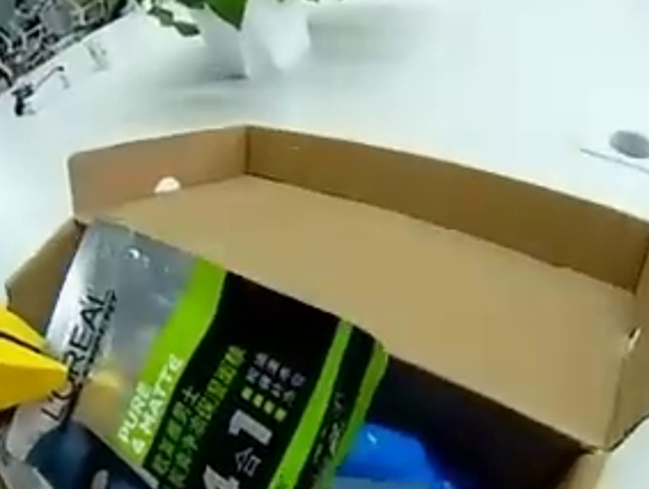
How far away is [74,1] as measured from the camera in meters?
4.903

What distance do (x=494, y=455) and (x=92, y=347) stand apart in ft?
0.506

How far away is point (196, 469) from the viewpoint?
0.443 feet

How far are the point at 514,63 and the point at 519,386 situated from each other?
1.505 feet

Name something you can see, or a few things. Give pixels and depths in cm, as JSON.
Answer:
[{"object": "pouch", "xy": [219, 393], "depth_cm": 14.2}]

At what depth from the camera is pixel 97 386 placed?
165 millimetres

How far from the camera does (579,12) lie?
59.5cm

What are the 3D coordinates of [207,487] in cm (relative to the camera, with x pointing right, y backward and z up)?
(-3.5, -13.1, -7.4)

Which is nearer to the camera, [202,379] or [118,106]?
[202,379]

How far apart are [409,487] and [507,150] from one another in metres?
0.297

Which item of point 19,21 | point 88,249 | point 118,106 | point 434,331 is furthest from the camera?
point 19,21

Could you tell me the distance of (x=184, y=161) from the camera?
333mm

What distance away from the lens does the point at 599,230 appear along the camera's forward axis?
23.2 centimetres

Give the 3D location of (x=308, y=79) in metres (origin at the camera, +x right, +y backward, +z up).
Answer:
(-0.017, -0.559, 0.199)

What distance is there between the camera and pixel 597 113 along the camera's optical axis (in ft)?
1.263

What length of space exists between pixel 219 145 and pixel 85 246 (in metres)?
0.179

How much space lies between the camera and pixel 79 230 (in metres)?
0.268

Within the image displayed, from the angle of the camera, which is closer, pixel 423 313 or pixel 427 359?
pixel 427 359
